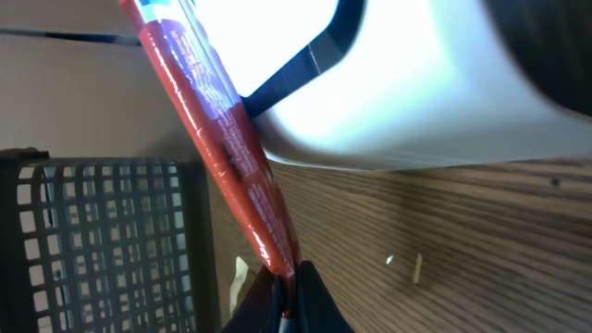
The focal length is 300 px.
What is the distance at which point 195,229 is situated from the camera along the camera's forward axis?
0.508 meters

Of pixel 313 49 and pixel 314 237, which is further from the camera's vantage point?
pixel 314 237

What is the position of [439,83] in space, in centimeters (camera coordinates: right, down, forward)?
(2.0, -1.1, 4.1)

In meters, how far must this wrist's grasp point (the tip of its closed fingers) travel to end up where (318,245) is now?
0.097

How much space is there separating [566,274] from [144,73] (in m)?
0.912

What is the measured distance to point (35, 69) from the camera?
69.8 centimetres

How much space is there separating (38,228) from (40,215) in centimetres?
1.7

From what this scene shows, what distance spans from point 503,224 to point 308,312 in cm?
6.8

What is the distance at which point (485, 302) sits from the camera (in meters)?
0.098

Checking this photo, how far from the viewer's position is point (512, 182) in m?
0.087

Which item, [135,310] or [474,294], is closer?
[474,294]

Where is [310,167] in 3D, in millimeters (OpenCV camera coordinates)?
(11, 2, 189)

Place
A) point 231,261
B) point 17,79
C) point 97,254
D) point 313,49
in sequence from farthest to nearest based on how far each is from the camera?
point 17,79 > point 97,254 > point 231,261 > point 313,49

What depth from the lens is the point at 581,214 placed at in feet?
0.243

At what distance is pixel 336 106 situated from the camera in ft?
0.193

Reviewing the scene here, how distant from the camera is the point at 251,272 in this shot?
319 mm

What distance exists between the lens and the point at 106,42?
761 mm

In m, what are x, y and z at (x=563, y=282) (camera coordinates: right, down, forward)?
(0.072, 0.031, 0.079)

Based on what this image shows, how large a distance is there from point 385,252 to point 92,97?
0.855 m

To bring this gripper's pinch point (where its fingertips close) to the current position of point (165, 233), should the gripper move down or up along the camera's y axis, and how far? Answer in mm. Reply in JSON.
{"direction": "down", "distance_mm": 75}

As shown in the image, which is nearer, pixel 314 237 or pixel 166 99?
pixel 314 237

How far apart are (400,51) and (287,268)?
0.059 meters

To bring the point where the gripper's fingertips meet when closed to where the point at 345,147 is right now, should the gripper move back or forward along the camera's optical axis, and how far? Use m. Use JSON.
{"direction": "back", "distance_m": 0.023}

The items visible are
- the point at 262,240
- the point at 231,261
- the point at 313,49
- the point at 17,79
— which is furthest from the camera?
the point at 17,79

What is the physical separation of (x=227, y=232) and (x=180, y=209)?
0.145 m

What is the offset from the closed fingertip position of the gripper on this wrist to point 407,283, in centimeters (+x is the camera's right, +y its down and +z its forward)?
(4.9, 1.5, 3.2)

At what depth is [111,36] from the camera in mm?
767
